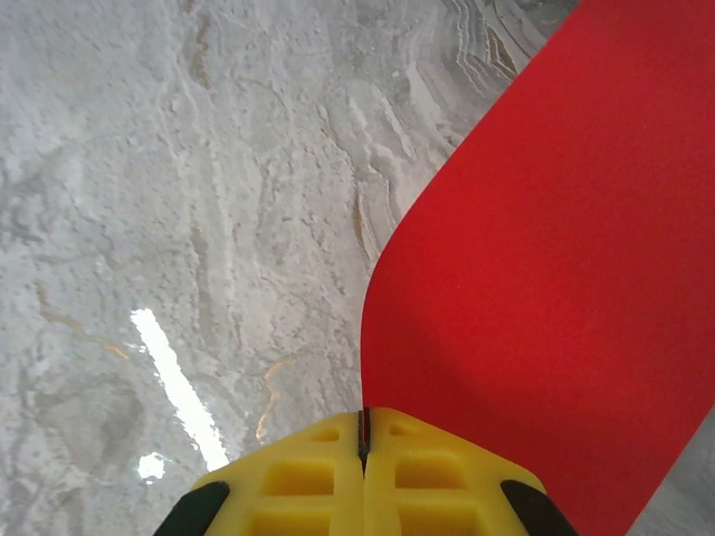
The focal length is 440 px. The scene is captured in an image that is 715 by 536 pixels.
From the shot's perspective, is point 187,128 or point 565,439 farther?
point 187,128

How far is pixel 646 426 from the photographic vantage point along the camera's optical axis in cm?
11.8

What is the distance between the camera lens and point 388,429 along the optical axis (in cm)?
8.2

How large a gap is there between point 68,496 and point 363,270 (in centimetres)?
11.8

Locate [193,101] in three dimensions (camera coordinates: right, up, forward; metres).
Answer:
(-0.064, 0.065, 0.169)

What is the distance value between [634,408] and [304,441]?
9.6 cm

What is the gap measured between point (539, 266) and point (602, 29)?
0.084m

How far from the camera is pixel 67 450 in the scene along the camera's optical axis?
0.140 metres

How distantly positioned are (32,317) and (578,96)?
20.1 cm

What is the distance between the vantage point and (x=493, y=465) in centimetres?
6.7

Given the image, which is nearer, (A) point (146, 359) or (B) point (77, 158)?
(A) point (146, 359)

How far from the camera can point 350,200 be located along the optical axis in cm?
15.1

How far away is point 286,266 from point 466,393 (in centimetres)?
7.0

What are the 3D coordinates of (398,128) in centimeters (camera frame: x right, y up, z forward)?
(1.4, 5.0, 15.6)

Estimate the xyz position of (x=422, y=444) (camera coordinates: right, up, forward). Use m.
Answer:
(0.011, -0.030, 0.074)

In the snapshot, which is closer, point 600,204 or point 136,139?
point 600,204

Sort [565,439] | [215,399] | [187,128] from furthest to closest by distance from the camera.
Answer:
[187,128], [215,399], [565,439]

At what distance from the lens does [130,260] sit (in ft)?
0.508

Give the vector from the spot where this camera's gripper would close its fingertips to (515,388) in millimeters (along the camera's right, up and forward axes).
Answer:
(43, 1, 30)

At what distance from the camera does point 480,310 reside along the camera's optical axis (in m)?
0.130

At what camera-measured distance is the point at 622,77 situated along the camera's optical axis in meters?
0.139

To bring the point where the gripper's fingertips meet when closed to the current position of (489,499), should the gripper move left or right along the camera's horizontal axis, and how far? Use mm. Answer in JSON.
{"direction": "right", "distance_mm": 16}

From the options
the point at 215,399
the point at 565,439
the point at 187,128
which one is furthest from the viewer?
the point at 187,128

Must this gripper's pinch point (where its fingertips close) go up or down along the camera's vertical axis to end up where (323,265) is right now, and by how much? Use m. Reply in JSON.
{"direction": "up", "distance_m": 0.037}

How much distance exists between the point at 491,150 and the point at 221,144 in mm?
97

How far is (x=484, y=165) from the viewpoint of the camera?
14.1 centimetres

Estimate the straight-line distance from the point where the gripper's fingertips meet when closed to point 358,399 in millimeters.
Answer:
41
